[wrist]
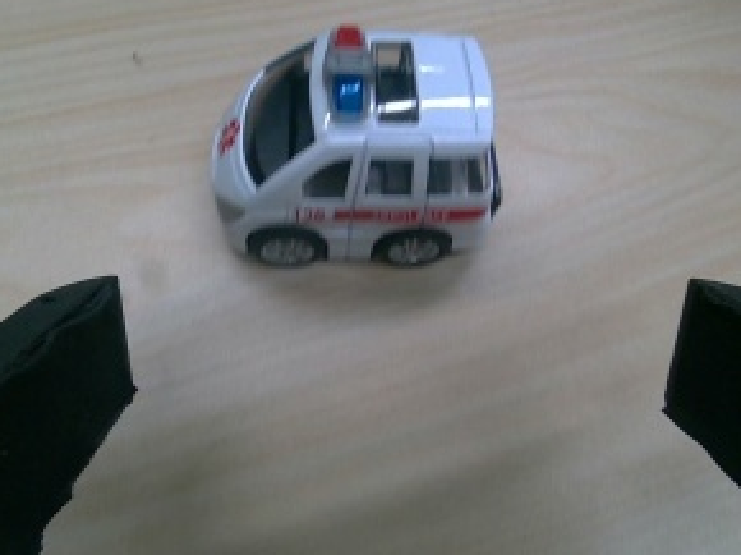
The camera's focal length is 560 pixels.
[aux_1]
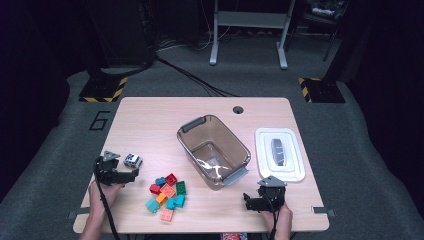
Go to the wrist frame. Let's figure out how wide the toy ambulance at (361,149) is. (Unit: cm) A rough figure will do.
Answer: 6 centimeters
